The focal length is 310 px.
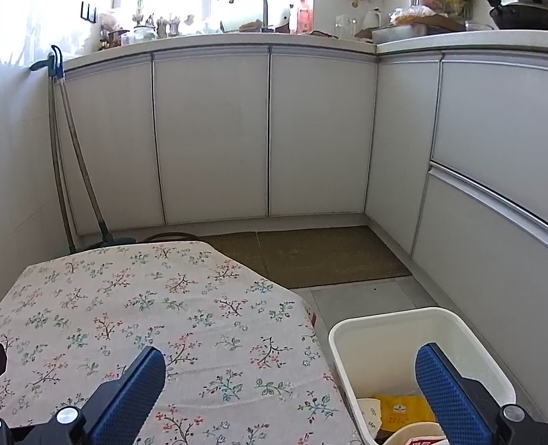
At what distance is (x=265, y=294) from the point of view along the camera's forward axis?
1.646 ft

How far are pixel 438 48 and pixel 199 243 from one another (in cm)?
80.4

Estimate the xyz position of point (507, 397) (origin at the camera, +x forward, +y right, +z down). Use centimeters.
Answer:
(27.0, 30.3, 21.7)

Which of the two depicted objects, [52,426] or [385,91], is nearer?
[52,426]

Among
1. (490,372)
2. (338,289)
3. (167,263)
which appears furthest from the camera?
(338,289)

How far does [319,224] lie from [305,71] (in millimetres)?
621

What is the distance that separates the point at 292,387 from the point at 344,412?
0.068 metres

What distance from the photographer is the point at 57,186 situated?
854mm

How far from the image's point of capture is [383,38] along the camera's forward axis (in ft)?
3.297

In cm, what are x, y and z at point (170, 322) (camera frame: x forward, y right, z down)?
(42.9, -15.6, 14.4)

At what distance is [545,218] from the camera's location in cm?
42.4

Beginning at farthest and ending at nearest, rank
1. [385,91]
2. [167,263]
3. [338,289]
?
[385,91]
[338,289]
[167,263]

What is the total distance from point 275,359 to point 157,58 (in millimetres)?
1018

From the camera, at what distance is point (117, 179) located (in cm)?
106.5

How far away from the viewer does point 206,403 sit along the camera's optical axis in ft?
0.996

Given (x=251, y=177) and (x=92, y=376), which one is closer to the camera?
(x=92, y=376)

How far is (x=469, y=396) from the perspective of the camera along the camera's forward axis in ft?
0.216

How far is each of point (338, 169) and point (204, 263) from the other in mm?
781

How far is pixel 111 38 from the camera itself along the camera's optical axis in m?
1.253

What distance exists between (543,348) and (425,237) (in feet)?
1.649

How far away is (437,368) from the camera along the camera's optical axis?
8.4 centimetres

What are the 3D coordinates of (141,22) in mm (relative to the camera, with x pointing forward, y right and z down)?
(1319, -713, -1101)

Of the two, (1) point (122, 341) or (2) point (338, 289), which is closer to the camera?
(1) point (122, 341)
